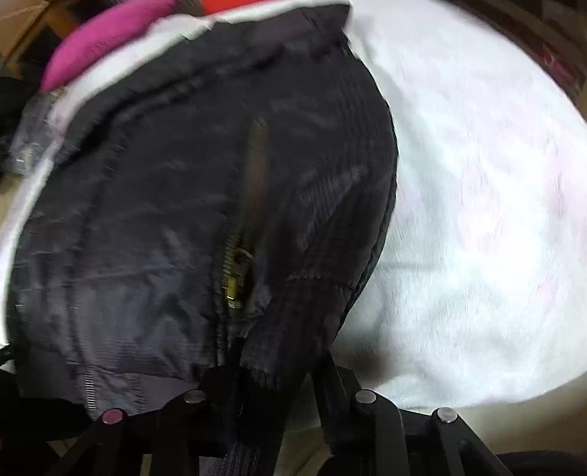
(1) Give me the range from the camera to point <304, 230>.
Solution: Roughly 14.2 cm.
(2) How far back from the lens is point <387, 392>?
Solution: Roughly 12.5 cm.
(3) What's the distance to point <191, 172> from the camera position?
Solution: Roughly 17.5 cm.
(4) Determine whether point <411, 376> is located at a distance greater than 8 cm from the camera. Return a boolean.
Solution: True
